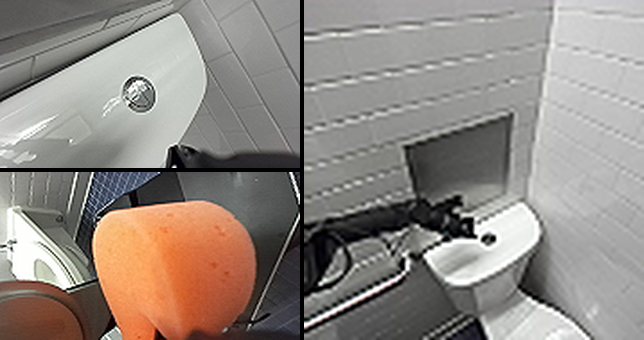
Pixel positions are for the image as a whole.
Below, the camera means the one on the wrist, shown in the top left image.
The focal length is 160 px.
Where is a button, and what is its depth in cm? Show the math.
Position in the image: (138, 93)
Edge pixels: (138, 75), (138, 111)
Size in pixels = 111 - 75 = 36 px
Physical size ~ 5.7 cm
Depth = focal length * physical size / size in pixels = 160 * 5.7 / 36 = 25.3 cm
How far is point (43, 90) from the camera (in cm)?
18.2
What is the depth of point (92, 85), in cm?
21.2
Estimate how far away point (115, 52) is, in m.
0.244
